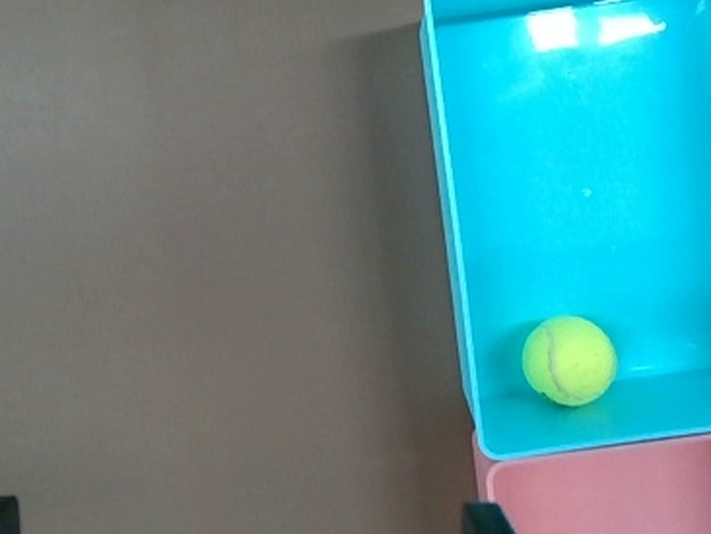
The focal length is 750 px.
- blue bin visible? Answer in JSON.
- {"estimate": true}
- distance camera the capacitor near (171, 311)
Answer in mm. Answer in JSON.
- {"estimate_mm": null}
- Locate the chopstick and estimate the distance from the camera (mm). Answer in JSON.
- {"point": null, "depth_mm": null}
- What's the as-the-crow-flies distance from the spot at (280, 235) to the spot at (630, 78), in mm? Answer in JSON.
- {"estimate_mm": 291}
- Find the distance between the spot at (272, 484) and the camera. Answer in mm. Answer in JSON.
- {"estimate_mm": 611}
